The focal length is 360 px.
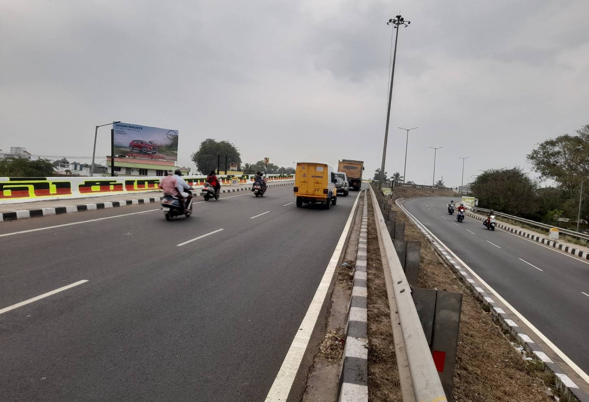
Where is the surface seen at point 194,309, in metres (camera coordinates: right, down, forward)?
(-1.32, 1.42, 4.75)

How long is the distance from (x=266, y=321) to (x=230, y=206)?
1338 cm

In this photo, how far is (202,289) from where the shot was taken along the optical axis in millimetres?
5570

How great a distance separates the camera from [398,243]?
19.2 feet

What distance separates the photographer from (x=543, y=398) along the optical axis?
3.79 metres

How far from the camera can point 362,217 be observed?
633 inches

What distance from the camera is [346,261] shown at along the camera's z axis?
308 inches

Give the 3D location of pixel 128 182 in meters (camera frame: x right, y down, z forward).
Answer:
(-9.85, -1.12, 21.39)

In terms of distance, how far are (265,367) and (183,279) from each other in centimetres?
300

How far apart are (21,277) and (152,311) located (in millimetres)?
2568

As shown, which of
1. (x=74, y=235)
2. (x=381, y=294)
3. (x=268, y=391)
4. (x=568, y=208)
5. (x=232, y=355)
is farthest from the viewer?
(x=568, y=208)

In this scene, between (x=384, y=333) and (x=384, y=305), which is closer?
(x=384, y=333)

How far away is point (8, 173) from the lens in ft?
161

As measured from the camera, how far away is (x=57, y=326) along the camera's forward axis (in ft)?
13.1

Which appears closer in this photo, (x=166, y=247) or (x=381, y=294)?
(x=381, y=294)

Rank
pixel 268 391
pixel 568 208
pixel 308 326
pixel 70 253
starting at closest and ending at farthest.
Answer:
pixel 268 391
pixel 308 326
pixel 70 253
pixel 568 208

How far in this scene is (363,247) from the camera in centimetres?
857

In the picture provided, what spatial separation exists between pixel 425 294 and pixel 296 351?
1549mm

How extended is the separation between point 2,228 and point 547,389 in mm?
11878

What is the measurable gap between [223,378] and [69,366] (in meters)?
1.39

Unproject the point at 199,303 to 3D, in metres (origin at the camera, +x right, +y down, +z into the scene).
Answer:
(-1.31, 1.41, 4.95)

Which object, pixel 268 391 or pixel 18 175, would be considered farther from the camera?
pixel 18 175

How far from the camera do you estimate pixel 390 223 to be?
7.40 m
